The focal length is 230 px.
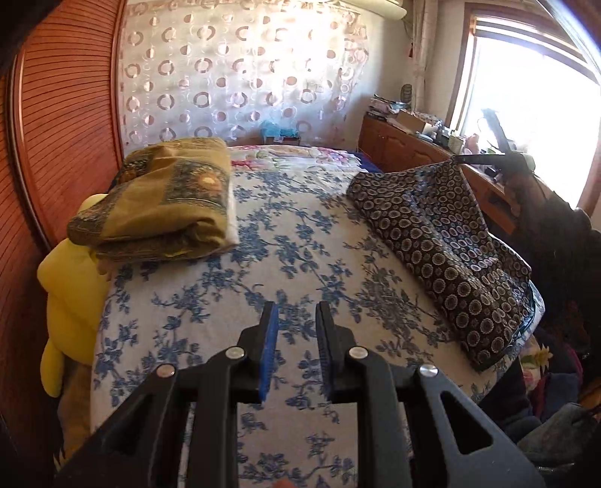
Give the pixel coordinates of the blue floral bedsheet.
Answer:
(263, 262)

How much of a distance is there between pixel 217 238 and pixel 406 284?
0.708 feet

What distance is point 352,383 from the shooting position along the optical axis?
0.065m

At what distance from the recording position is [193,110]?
1.535 meters

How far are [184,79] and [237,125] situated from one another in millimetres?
664

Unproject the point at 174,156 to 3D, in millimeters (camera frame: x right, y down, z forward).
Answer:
(-166, -124, 259)

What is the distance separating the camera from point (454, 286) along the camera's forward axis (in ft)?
0.673

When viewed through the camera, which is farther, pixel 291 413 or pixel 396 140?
pixel 396 140

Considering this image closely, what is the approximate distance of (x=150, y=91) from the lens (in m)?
1.265

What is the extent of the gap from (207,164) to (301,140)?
6.572 ft

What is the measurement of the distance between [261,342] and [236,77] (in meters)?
2.077

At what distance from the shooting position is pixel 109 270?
0.201 metres

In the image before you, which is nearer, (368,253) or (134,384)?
(134,384)

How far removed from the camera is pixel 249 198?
344 millimetres

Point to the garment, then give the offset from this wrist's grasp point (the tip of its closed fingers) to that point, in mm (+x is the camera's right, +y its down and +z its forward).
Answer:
(440, 240), offset (178, -46, 119)

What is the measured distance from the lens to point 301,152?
1.348 metres

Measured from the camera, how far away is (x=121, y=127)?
1.348 meters

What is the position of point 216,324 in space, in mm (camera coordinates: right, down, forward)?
(-70, 65, 182)

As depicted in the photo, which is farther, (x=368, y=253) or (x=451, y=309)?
(x=368, y=253)
